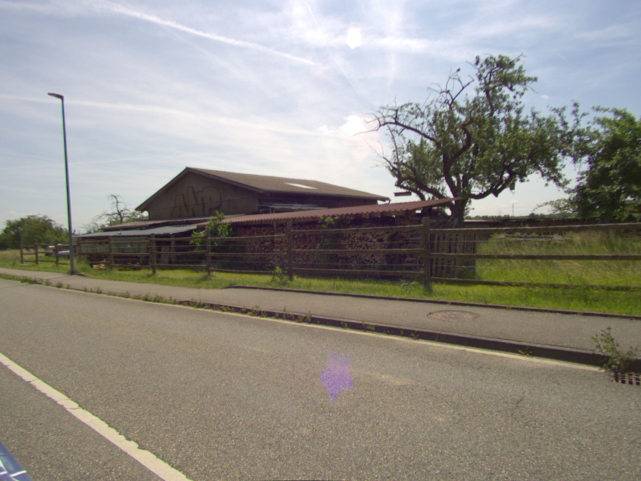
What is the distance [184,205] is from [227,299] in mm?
23728

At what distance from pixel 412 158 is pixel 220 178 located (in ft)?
45.8

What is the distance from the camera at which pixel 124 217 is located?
45.9 metres

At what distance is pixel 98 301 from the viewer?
10.5 meters

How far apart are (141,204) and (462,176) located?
2723cm

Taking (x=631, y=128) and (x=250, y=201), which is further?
(x=250, y=201)

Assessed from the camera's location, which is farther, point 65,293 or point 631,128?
point 631,128

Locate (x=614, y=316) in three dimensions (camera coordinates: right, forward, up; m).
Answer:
(4.14, 5.84, -1.04)

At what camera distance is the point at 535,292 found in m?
7.35

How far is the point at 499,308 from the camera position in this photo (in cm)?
665

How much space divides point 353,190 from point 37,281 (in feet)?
84.7

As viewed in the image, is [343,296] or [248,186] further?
[248,186]

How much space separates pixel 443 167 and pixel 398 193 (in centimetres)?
294

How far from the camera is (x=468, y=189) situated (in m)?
17.3

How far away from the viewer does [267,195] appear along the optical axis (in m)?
24.7

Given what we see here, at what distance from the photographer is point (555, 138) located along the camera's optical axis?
1353cm

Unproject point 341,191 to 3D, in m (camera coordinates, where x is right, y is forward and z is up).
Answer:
(1.70, 32.79, 3.89)

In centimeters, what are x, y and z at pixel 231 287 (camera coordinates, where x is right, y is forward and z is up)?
(-246, 1097, -128)

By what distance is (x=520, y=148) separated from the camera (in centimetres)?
1458

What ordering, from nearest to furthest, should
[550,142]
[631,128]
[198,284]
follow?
1. [198,284]
2. [550,142]
3. [631,128]

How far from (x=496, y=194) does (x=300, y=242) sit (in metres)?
8.35

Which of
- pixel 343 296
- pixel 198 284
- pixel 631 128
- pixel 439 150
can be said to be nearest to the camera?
pixel 343 296

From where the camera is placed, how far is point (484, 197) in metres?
18.0
